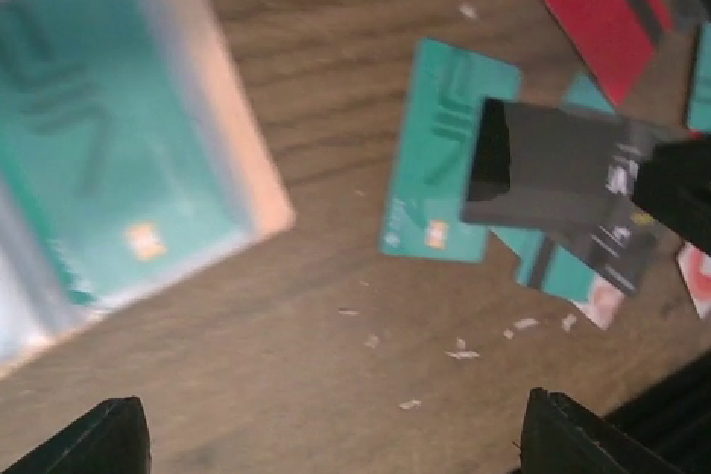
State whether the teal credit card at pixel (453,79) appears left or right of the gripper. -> Right
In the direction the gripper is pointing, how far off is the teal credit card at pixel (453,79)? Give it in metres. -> 0.168 m
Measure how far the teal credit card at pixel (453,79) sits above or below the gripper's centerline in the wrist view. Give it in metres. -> Up: 0.020 m
